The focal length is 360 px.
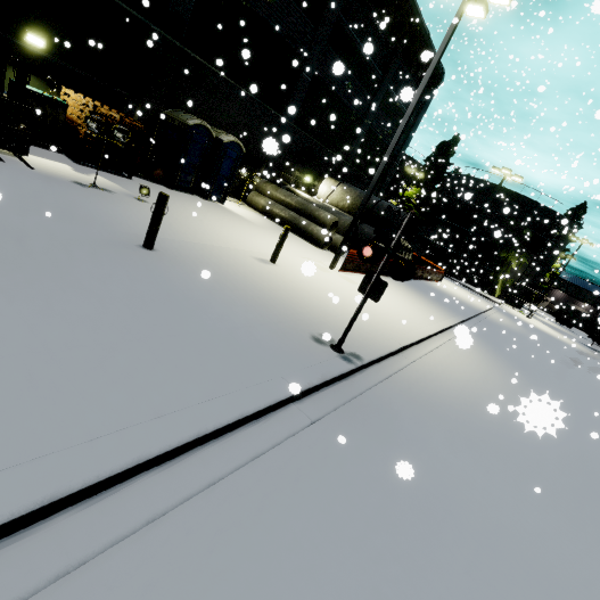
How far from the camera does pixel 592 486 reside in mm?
7241

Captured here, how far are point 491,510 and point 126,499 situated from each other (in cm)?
476

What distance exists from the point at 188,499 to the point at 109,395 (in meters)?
1.23

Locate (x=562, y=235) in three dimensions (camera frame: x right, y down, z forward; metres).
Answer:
(33.17, -8.08, 46.27)

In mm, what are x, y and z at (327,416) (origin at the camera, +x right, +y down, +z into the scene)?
(405, 1716, 5283)

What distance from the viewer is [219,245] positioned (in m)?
10.9

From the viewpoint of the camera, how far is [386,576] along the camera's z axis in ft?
10.7

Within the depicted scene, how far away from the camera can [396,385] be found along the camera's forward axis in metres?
7.50

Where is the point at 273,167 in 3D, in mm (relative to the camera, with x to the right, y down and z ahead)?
(-1548, -7829, 22131)

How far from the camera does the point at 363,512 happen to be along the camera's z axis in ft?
12.7

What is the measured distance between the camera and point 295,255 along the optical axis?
14.6m

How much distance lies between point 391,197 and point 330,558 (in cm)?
5843

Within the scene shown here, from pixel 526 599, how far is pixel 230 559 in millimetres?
3333

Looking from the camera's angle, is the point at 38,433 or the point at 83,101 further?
the point at 83,101

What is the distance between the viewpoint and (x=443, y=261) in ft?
162

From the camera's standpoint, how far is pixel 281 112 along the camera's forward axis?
20.7 m

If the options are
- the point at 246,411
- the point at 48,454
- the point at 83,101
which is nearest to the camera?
the point at 48,454

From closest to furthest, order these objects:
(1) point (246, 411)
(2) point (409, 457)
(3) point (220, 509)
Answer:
1. (3) point (220, 509)
2. (1) point (246, 411)
3. (2) point (409, 457)

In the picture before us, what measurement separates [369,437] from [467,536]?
1.64 meters

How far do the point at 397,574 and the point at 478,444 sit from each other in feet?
13.5

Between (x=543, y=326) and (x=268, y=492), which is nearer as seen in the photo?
(x=268, y=492)

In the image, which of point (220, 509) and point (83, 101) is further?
point (83, 101)

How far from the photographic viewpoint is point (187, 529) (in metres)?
2.87
